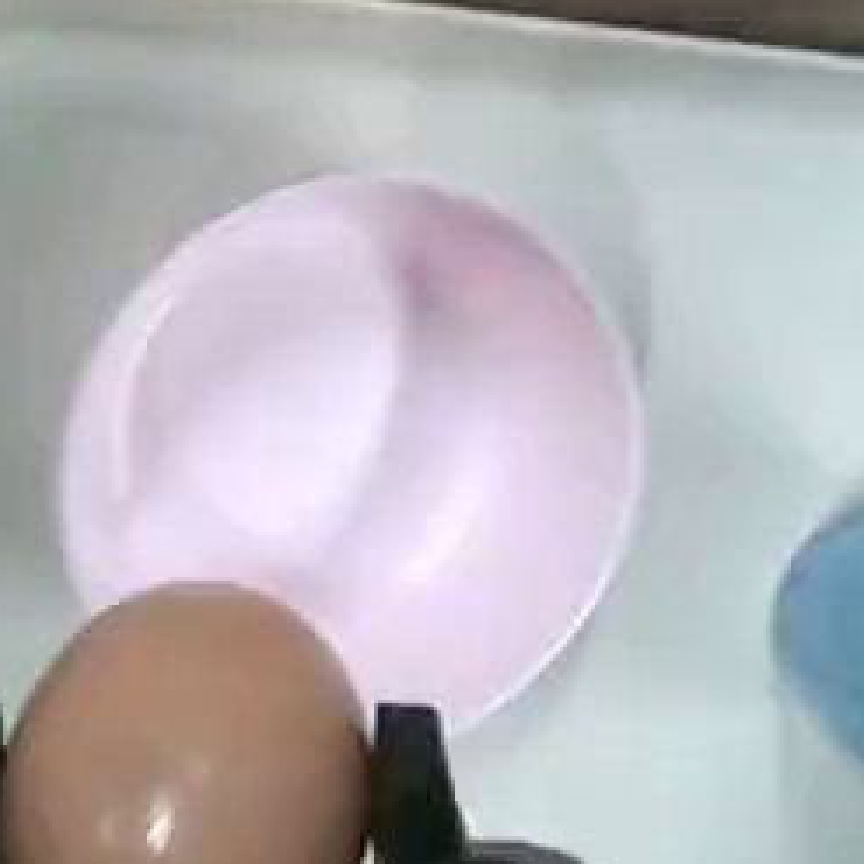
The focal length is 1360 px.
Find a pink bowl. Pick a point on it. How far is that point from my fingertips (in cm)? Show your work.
Where the fingertips would meet: at (193, 785), depth: about 15.6 cm
Pink bowl: at (365, 411), depth: about 30.8 cm
Ahead = object depth - fingertip depth = 30.8 - 15.6 = 15.2 cm
Right of the fingertips: about 3.1 cm
Down from the fingertips: about -3.6 cm
Total distance = sqrt(ahead^2 + right^2 + down^2) = sqrt(15.2^2 + 3.1^2 + (-3.6)^2) = 15.9 cm
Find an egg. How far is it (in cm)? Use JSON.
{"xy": [183, 778], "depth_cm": 13.4}
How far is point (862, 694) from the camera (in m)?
0.319
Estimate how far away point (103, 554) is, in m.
0.294
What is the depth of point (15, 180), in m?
0.288
